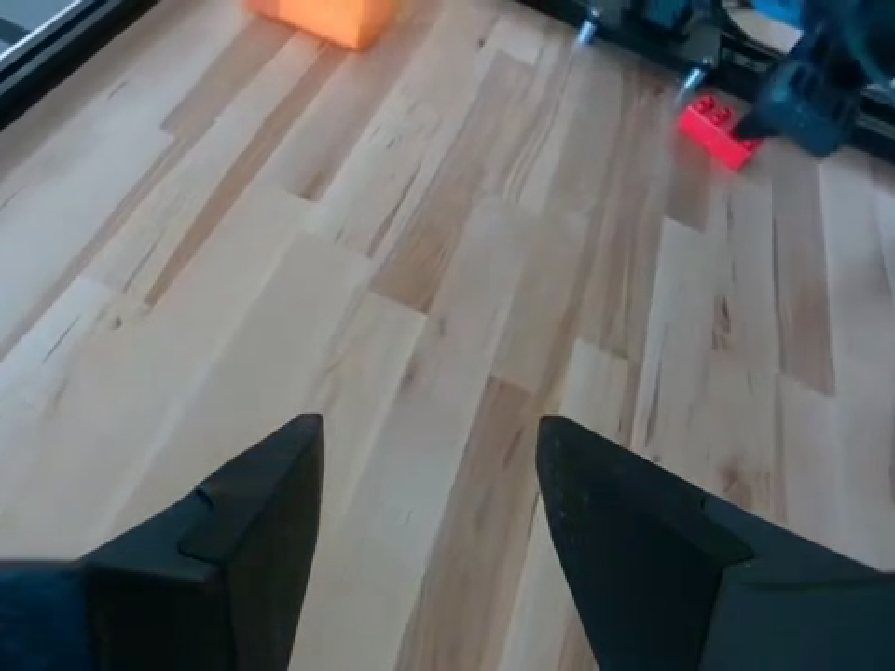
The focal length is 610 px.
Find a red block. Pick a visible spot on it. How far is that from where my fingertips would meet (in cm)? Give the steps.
Where the fingertips would meet: at (442, 446), depth ≈ 11.0 cm
Red block: at (707, 118), depth ≈ 49.2 cm
Forward = object depth − fingertip depth = 49.2 − 11.0 = 38.2 cm
Right of the fingertips ≈ 25.4 cm
Down from the fingertips ≈ -20.2 cm
Total distance = √(forward² + right² + down²) = √(38.2² + 25.4² + (-20.2)²) = 50.1 cm
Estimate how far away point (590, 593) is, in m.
0.086
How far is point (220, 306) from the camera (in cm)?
32.4
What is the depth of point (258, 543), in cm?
6.6
